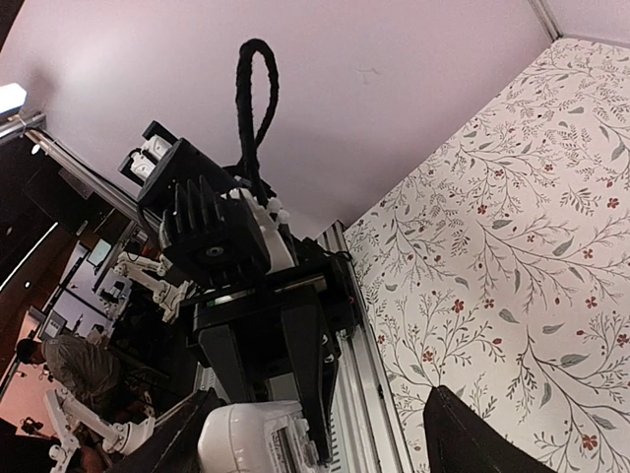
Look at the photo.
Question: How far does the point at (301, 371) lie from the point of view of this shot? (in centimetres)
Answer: Approximately 14.8 centimetres.

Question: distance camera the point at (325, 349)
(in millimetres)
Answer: 185 millimetres, roughly.

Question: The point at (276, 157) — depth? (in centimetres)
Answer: Its depth is about 70.4 centimetres.

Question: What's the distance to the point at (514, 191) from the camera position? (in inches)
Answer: Looks like 17.5 inches.

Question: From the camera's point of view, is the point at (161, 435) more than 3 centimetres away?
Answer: yep

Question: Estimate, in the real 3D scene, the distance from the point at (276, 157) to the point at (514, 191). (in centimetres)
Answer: Straight line: 47.5 centimetres.

